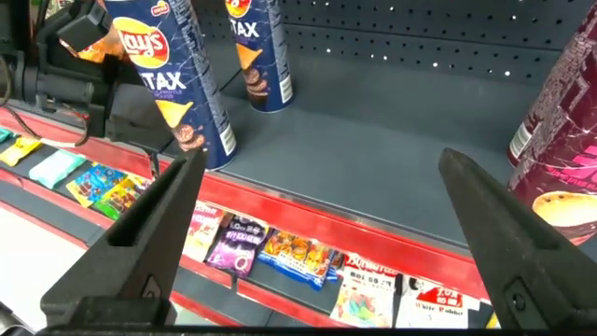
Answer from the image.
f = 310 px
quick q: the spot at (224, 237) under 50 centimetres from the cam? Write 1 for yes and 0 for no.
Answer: 0
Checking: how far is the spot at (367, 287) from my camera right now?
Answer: 64.5 centimetres
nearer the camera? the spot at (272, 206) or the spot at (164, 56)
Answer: the spot at (164, 56)
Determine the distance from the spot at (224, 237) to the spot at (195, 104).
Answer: 54.0 centimetres
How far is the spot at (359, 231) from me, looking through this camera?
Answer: 30.7 centimetres
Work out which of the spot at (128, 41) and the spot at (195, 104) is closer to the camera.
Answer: the spot at (128, 41)
